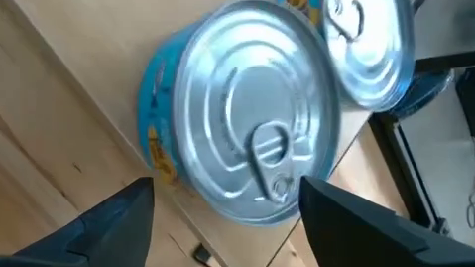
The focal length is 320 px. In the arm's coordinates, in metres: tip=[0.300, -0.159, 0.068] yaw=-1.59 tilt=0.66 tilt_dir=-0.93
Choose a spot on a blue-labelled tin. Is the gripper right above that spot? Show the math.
Blue-labelled tin: at (244, 125)
Spot straight below the gripper: (221, 187)
Error right in the picture ≈ 0.012 m
Error up in the picture ≈ 0.022 m
Picture right, in the arm's axes = (cos(yaw), sin(yaw)) = (cos(-1.59), sin(-1.59)) = (-0.019, -1.000)
Picture up, in the arm's axes = (-sin(yaw), cos(yaw)) = (1.000, -0.019)
Move = error right * picture right + error up * picture up = 0.012 * (-0.019, -1.000) + 0.022 * (1.000, -0.019) = (0.022, -0.012) m
Goal = tip + move = (0.300, -0.159) + (0.022, -0.012) = (0.322, -0.171) m
Distance to move = sqrt(0.022^2 + (-0.012)^2) = 0.025 m
Lined up (within 0.02 m)? 0.025 >= 0.02, so no
